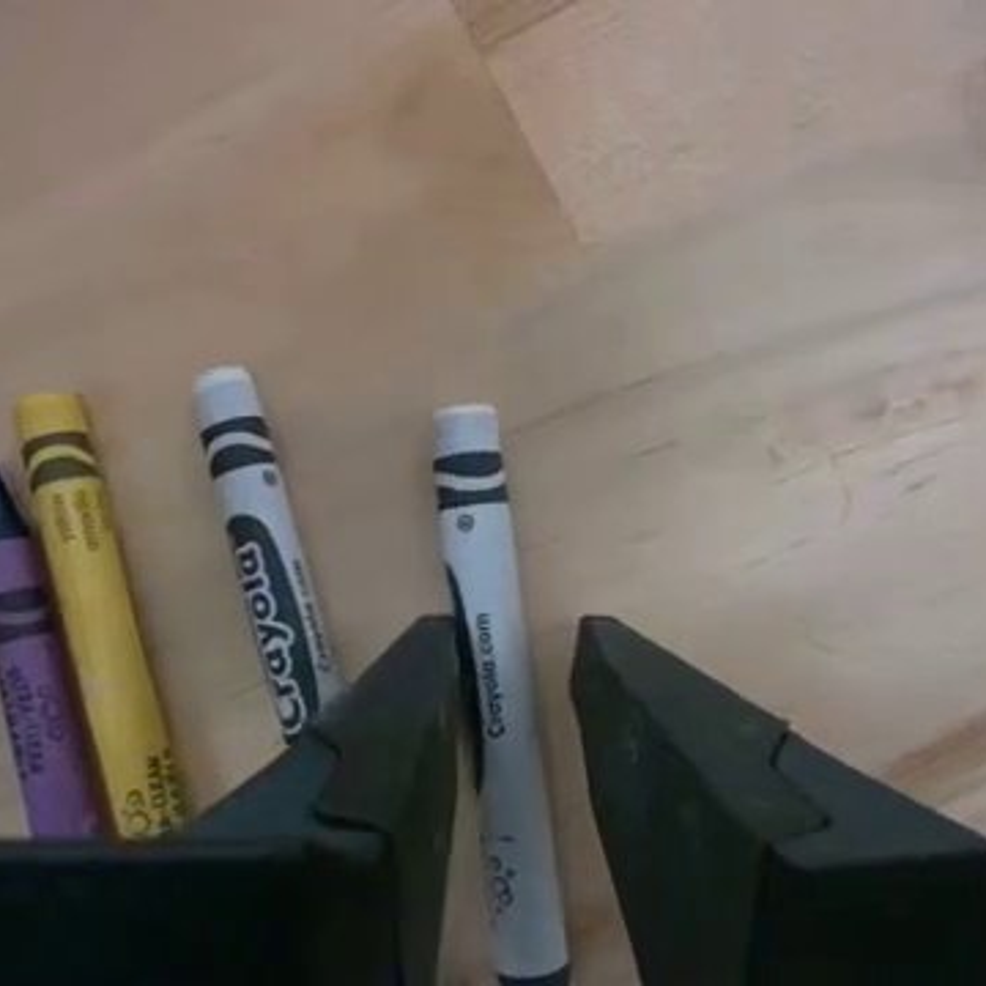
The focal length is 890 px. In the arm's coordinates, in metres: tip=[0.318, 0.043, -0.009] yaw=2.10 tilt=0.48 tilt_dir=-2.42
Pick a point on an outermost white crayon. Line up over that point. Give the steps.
Outermost white crayon: at (475, 535)
Spot straight below the gripper: (522, 655)
Offset right in the picture: about -0.006 m
Offset up in the picture: about 0.015 m
Picture right, in the arm's axes = (cos(yaw), sin(yaw)) = (cos(2.10), sin(2.10)) = (-0.505, 0.863)
Picture up, in the arm's axes = (-sin(yaw), cos(yaw)) = (-0.863, -0.505)
Move = offset right * picture right + offset up * picture up = -0.006 * (-0.505, 0.863) + 0.015 * (-0.863, -0.505) = (-0.010, -0.013) m
Goal = tip + move = (0.318, 0.043) + (-0.010, -0.013) = (0.308, 0.030) m
Distance to move = sqrt((-0.010)^2 + (-0.013)^2) = 0.016 m
Lined up already (within 0.02 m)? 0.016 < 0.02, so yes
